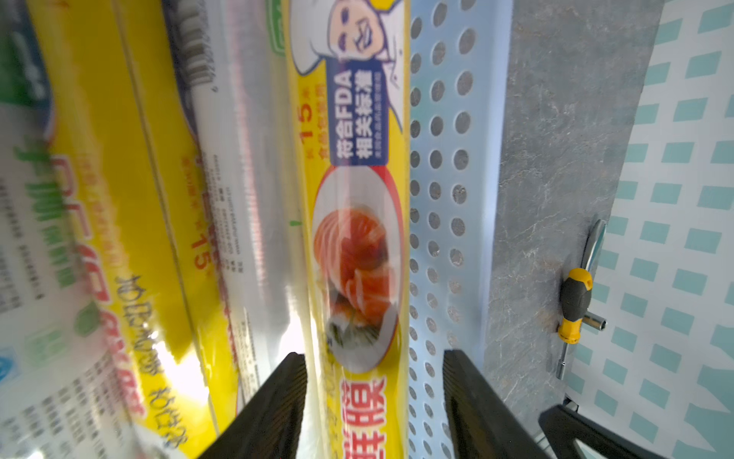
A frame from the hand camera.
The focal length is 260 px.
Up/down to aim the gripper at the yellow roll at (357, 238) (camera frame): up
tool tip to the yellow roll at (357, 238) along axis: 1.1 centimeters
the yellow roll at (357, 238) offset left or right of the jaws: left by 0.4 centimeters
